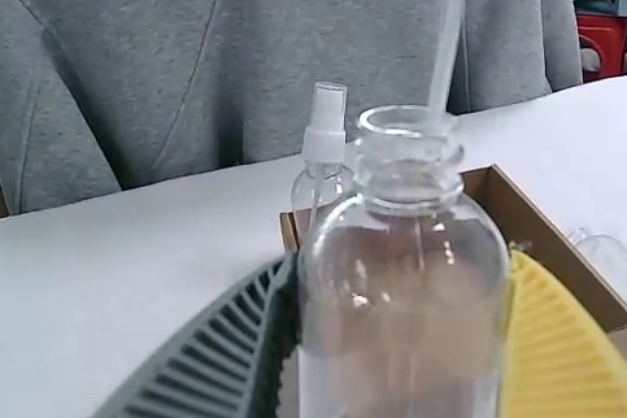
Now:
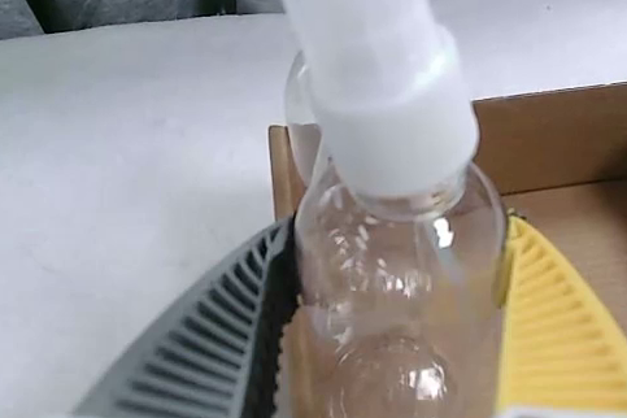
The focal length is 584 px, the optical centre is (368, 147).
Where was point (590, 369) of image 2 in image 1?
on the gripper
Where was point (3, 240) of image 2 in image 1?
[134, 304]
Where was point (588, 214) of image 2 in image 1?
hidden
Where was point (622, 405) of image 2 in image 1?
on the gripper
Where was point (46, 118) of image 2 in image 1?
[139, 239]
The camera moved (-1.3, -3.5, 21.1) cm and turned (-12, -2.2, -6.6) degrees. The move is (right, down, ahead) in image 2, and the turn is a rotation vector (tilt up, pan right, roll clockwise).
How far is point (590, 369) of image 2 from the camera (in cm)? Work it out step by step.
Same point in image 1: it moves with the camera, so can't triangulate
Depth ~ 8.5 cm
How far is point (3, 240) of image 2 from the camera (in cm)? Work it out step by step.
Same point in image 1: (134, 304)
Lens distortion: small
Corrected for the turn = (134, 304) rotated by (12, 2.2, 6.6) degrees = (157, 152)
Shift in x = 157 - 3 = 154 px
Pixels from centre = 157 - 368 = -211 px
Depth = (focal length * move right - pixels from centre * move ahead) / shift = (584 * (-1.3) - (-211) * 21.1) / 154 = (-759.2 - (-4452.1)) / 154 = 3692.9 / 154 = 24.0 cm
